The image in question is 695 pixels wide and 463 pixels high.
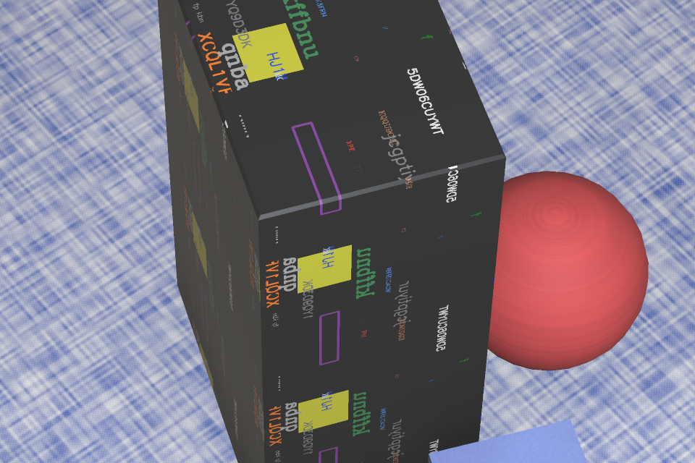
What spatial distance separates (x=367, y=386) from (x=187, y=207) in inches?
3.07

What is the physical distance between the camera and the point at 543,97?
878 mm

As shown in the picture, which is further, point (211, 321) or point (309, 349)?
point (211, 321)

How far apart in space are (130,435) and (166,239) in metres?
0.068

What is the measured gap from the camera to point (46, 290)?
0.835 m

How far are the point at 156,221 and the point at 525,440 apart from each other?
15.0 cm

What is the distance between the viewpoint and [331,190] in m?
0.659

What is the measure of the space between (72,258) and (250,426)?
110 mm

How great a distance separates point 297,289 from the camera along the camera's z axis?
0.684 metres

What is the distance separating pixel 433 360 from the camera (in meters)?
0.731

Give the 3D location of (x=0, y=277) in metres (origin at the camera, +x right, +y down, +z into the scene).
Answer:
(-0.103, 0.014, 0.837)

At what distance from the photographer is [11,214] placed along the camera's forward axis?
2.789 feet

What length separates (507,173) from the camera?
861 millimetres

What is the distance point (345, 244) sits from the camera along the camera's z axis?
675mm

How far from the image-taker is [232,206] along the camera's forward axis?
2.263 ft

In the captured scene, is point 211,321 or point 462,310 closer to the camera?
point 462,310

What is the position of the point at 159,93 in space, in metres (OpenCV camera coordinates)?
(-0.058, -0.043, 0.877)

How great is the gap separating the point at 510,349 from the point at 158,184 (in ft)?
0.428

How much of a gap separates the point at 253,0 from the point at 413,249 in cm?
7.3

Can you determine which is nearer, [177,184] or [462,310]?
[462,310]

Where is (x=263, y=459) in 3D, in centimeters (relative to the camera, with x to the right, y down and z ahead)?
(-2.2, 6.0, 74.8)
